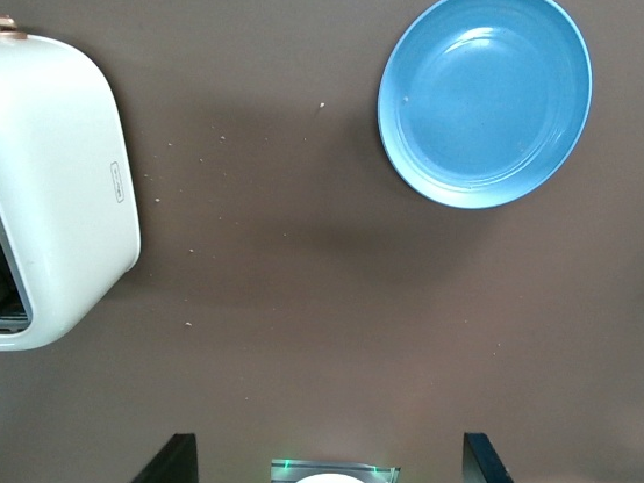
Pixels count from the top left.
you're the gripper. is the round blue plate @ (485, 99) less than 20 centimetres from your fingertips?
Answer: No
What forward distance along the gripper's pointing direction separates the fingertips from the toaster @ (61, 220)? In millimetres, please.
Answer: About 178 millimetres
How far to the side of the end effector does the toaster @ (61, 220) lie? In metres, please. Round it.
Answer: Left by 0.21 metres
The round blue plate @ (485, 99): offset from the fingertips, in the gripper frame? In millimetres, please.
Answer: Right by 129 millimetres, up by 204 millimetres and forward by 285 millimetres
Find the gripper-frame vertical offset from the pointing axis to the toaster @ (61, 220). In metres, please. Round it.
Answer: Up by 0.09 metres
